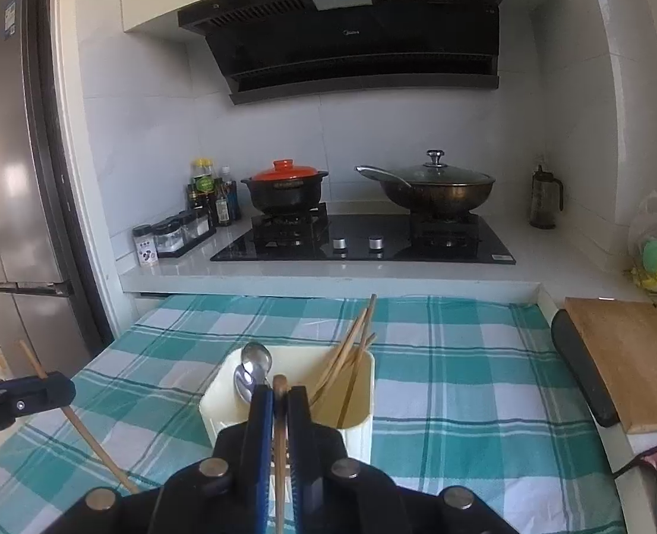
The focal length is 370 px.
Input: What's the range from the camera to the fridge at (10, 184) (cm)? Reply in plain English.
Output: The distance from the camera to the fridge at (10, 184) is 79.1 centimetres.
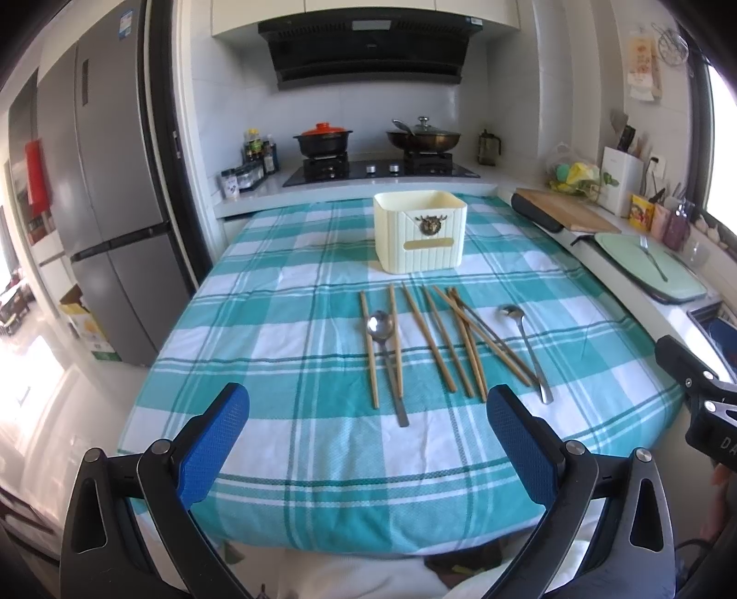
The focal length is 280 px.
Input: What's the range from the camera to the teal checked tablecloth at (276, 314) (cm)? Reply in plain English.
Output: The distance from the camera to the teal checked tablecloth at (276, 314) is 45.4 centimetres.
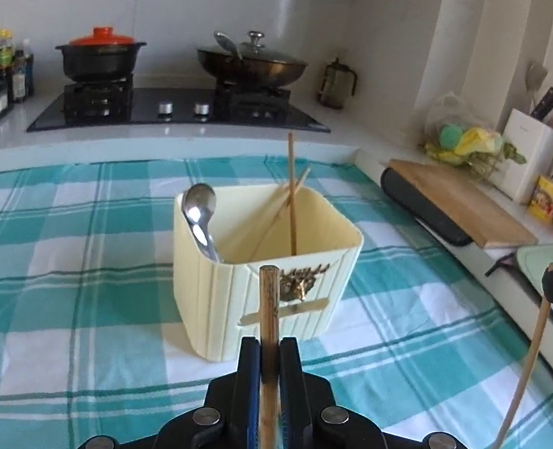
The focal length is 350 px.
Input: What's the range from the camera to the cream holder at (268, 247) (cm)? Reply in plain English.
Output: The distance from the camera to the cream holder at (268, 247) is 40.1 centimetres.
